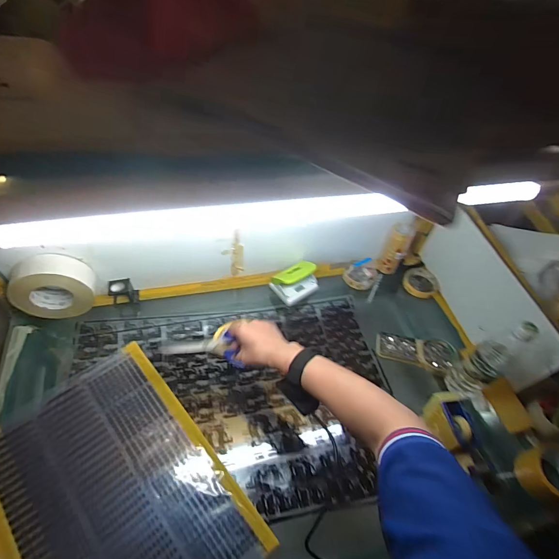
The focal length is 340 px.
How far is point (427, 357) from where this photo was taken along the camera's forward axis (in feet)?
2.53

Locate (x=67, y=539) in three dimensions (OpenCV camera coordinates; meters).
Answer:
(-0.323, 0.397, 0.507)

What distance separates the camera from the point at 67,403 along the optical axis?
64.1cm

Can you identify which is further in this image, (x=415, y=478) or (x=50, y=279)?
(x=50, y=279)

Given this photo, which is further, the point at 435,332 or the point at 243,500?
the point at 435,332

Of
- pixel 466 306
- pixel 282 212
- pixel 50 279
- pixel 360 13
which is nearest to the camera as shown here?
pixel 360 13

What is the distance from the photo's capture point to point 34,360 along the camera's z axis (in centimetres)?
80.7

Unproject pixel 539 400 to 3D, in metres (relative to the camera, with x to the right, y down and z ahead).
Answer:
(0.514, 0.240, 0.661)

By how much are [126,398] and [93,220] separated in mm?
386

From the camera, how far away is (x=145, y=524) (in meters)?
0.53

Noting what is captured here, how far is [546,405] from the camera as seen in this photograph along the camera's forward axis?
25.80 inches

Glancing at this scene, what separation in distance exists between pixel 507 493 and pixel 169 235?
0.89 m

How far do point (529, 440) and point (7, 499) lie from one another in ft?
3.06

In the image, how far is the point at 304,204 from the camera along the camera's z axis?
1092 millimetres

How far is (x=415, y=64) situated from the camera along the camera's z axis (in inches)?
17.43

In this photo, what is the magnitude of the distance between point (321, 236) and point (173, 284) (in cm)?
48.6

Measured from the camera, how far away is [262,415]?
65.5 centimetres

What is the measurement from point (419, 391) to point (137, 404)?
0.69 meters

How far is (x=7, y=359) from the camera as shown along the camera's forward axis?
691 millimetres

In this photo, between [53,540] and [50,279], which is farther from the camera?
[50,279]

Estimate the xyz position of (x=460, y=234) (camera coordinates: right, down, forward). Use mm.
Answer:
(428, -106, 813)

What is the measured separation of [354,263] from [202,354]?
1.433 feet

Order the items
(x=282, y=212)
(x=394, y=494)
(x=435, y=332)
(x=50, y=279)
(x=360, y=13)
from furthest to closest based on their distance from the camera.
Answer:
(x=282, y=212) → (x=435, y=332) → (x=50, y=279) → (x=360, y=13) → (x=394, y=494)
